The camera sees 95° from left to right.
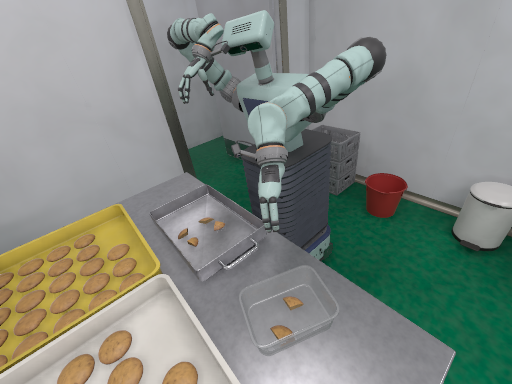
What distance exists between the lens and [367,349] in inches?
17.49

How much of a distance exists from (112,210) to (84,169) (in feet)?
2.093

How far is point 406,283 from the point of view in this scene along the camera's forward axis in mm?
1363

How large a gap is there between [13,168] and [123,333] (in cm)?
115.4

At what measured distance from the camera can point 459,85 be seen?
1442 mm

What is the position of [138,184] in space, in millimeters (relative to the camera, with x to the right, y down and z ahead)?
(-773, -49, 1542)

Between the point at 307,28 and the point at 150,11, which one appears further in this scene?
the point at 150,11

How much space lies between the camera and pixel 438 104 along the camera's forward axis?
1562 mm

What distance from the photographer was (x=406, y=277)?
1394 mm

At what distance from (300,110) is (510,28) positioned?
157.2 centimetres

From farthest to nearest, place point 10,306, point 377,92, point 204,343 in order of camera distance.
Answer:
point 377,92
point 10,306
point 204,343

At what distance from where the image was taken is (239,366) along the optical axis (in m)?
0.447

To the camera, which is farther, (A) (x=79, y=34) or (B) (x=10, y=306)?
(A) (x=79, y=34)

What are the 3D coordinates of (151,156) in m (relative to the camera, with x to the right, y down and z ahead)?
(-0.683, -0.232, 1.532)

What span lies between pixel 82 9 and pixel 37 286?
3.968ft

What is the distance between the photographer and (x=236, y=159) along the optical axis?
119.99 inches

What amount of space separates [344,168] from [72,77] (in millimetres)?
1930

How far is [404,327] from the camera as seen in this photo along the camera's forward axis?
46.8 centimetres

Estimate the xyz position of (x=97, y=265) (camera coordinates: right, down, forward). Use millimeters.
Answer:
(-468, 217, 692)

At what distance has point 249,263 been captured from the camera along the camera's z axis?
647 millimetres

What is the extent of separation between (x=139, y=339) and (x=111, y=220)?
52.8 cm

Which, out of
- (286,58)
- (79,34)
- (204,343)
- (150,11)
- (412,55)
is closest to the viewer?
(204,343)

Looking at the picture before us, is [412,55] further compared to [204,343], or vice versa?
[412,55]
